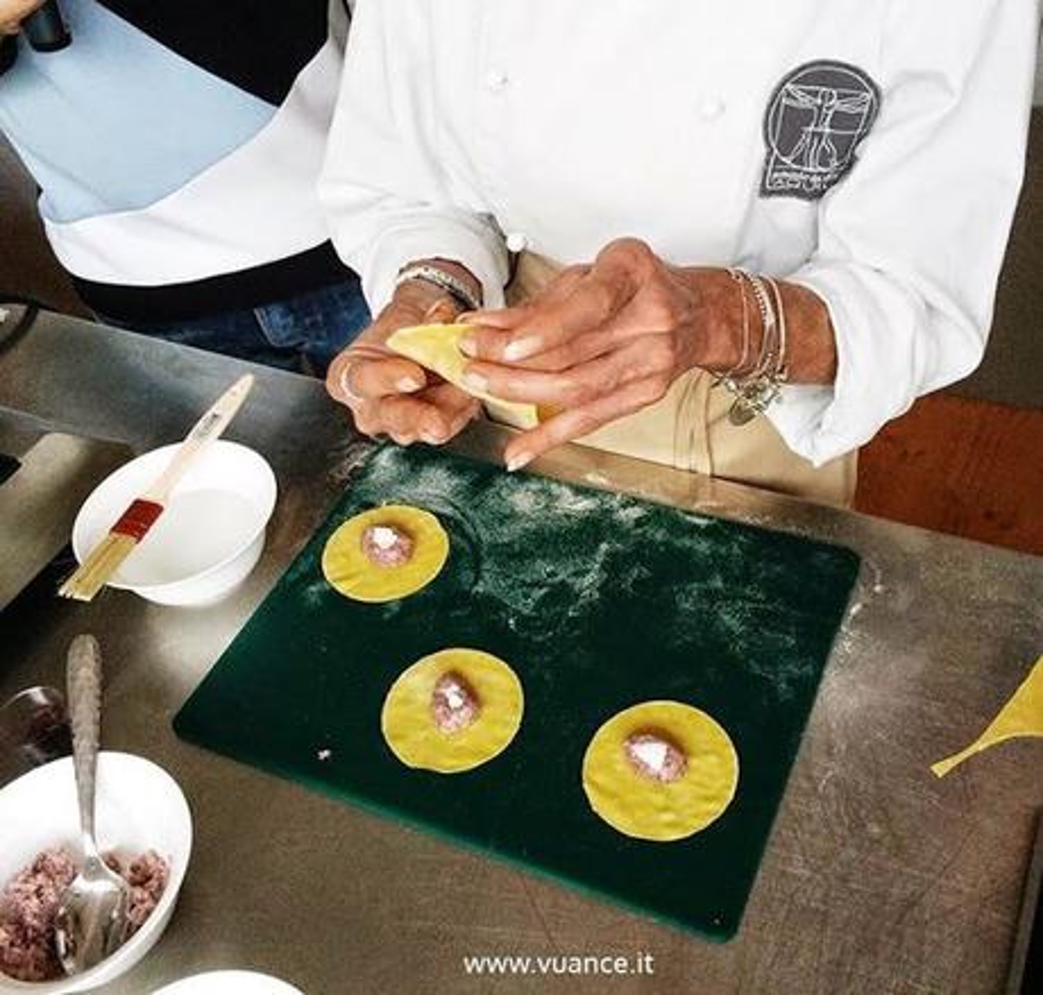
Q1. Less than 200 centimeters from the camera: is that where the small white bowl at (187, 524) is? (yes/no)
A1. Yes

Q2. how far away is the spot at (209, 635) from the camera in this shot
Tell me briefly.
A2. It's roughly 102.4 centimeters from the lens.

Q3. How far does the camera sit from the green cutting board? Tell me briefly.
A3. That's 97.3 centimeters.

Q4. How far into the scene is the metal spoon at (96, 880), counting from the camera? Tell me briefly.
A4. Looks like 87.9 centimeters.

